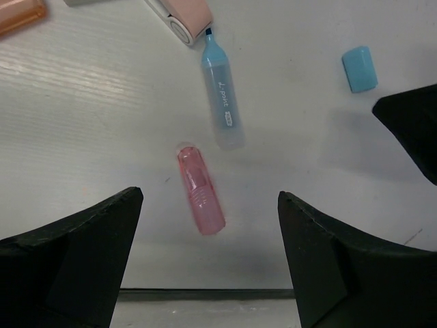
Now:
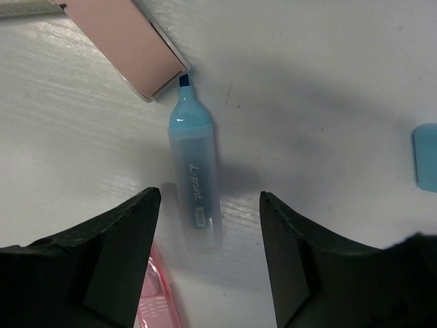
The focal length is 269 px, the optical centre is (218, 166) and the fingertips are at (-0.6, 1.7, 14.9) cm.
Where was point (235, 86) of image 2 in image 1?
[236, 35]
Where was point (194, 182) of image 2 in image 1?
[223, 94]
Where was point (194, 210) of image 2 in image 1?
[224, 114]
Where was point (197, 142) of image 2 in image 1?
[221, 68]
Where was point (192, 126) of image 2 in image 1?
[217, 58]
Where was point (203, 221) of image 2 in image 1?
[230, 122]
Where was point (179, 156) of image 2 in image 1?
[211, 78]
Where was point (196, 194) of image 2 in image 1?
[224, 103]
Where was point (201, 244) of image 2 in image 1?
[230, 140]
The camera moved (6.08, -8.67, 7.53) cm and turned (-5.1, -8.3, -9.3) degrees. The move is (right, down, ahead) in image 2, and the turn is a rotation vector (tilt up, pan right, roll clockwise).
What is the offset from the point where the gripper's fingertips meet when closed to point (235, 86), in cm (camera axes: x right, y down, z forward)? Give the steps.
In image 1: (236, 35)
Lens distortion: small
Without the rotation = (236, 35) rotated by (5.1, 8.3, 9.3) degrees = (302, 8)
Disparity in y = 8 - 86 = -78 px
Pixels from centre = 8 - 166 = -158 px
Depth = (focal length * move down - pixels from centre * move ahead) / disparity = (269 * (-8.67) - (-158) * 7.53) / (-78) = (-2332.23 - (-1189.74)) / (-78) = -1142.49 / (-78) = 14.6 cm
Right of the camera = (x - centre x) * depth / focal length = (235 - 218) * 14.6 / 269 = 0.9 cm
Down from the camera = (y - centre y) * depth / focal length = (86 - 166) * 14.6 / 269 = -4.3 cm
From the fingertips = (right, down, depth) - fingertips = (0.9, -4.3, 14.6) - (-0.6, 1.7, 14.9) = (1.5, -6.0, -0.3) cm
Between the fingers? no
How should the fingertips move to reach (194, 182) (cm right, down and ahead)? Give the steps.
In image 1: (223, 94)
Lens distortion: small
Without the rotation = (223, 94) rotated by (5.1, 8.3, 9.3) degrees = (277, 71)
Disparity in y = 71 - 182 = -111 px
Pixels from centre = 71 - 166 = -95 px
Depth = (focal length * move down - pixels from centre * move ahead) / disparity = (269 * (-8.67) - (-95) * 7.53) / (-111) = (-2332.23 - (-715.35)) / (-111) = -1616.88 / (-111) = 14.6 cm
Right of the camera = (x - centre x) * depth / focal length = (194 - 218) * 14.6 / 269 = -1.3 cm
Down from the camera = (y - centre y) * depth / focal length = (182 - 166) * 14.6 / 269 = 0.9 cm
From the fingertips = (right, down, depth) - fingertips = (-1.3, 0.9, 14.6) - (-0.6, 1.7, 14.9) = (-0.7, -0.8, -0.3) cm
Between the fingers? yes
